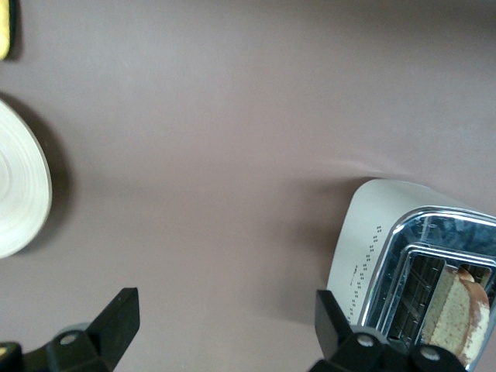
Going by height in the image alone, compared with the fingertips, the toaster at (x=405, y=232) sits higher.
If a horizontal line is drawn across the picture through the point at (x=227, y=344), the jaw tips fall above it.
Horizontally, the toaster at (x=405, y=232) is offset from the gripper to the right.
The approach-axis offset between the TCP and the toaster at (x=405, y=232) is 0.17 metres.
